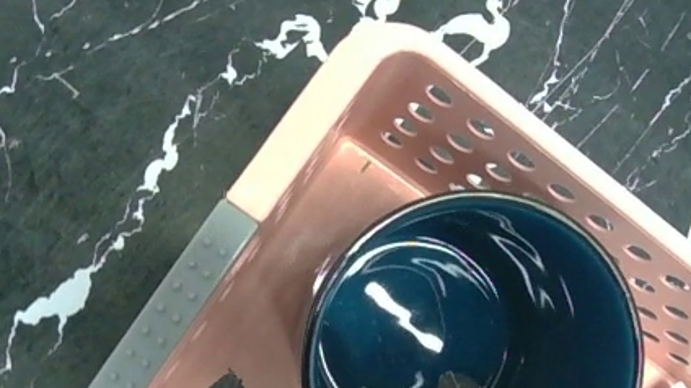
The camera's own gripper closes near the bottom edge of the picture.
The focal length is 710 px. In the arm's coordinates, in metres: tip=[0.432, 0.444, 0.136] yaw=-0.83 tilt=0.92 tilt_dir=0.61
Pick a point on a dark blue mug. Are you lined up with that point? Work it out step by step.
Dark blue mug: pixel (478, 289)
Going straight down, the gripper lands at: (302, 372)
Gap right in the picture ≈ 0.068 m
Gap up in the picture ≈ 0.022 m
Picture right, in the arm's axes = (cos(yaw), sin(yaw)) = (cos(-0.83), sin(-0.83)) = (0.675, -0.738)
Picture up, in the arm's axes = (-sin(yaw), cos(yaw)) = (0.738, 0.675)
Move = gap right · picture right + gap up · picture up = 0.068 · (0.675, -0.738) + 0.022 · (0.738, 0.675) = (0.062, -0.035) m
Goal = tip + move = (0.432, 0.444) + (0.062, -0.035) = (0.494, 0.409) m
Length of the move = √(0.062² + (-0.035)²) = 0.071 m
Lined up (within 0.02 m)? 0.071 ≥ 0.02, so no
